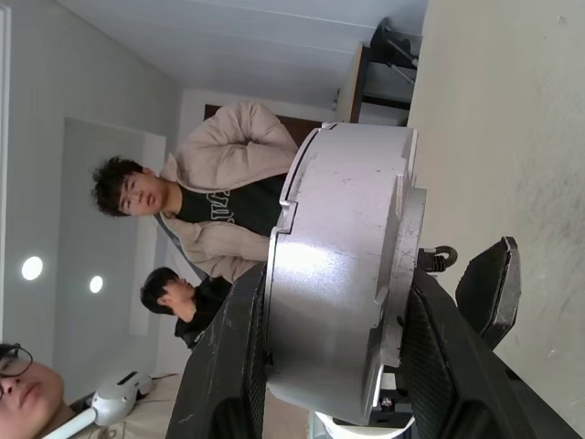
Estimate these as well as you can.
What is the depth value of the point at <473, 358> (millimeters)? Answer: Roughly 65 mm.
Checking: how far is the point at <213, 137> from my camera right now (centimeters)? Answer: Roughly 124.1 cm from the viewpoint.
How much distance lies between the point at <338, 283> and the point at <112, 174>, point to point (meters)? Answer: Straight line: 1.246 m.
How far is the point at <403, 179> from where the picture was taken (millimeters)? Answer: I'd estimate 82 mm.
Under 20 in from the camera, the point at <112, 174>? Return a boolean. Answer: false
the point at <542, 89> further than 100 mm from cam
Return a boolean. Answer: true
